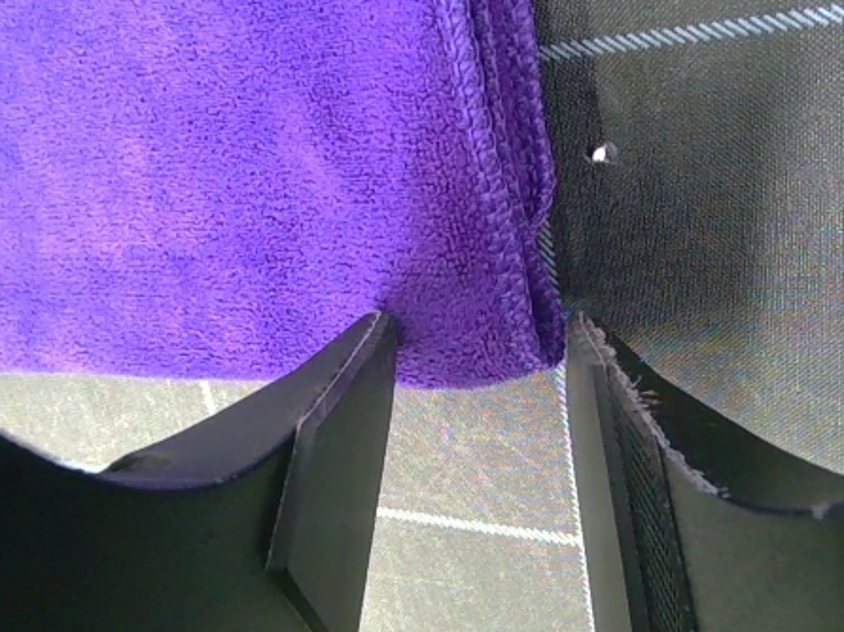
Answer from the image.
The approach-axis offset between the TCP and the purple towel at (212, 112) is 4 cm.
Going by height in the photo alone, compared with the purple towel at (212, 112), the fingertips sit lower.
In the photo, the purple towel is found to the left of the gripper.
